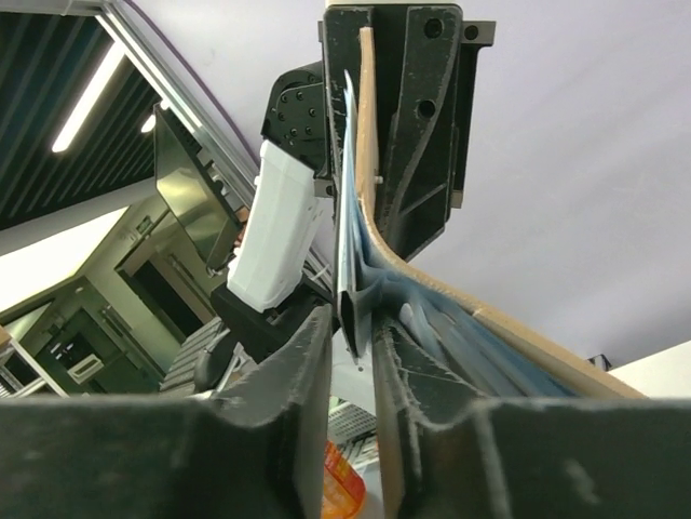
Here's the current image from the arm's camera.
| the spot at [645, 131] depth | 21.6 inches |
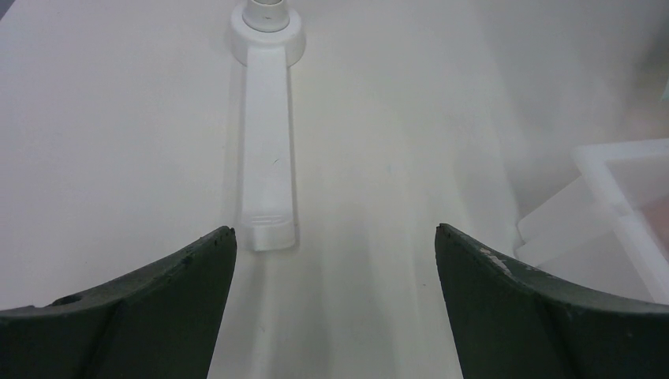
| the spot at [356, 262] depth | 8.0 inches |
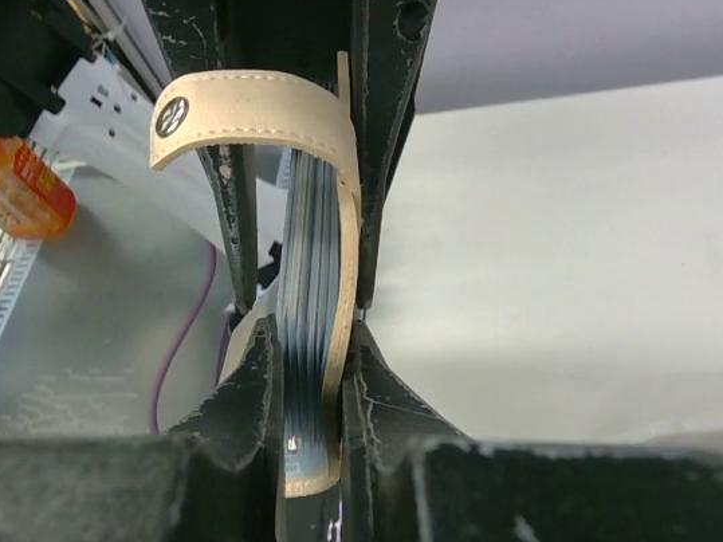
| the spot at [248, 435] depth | 3.0 inches |
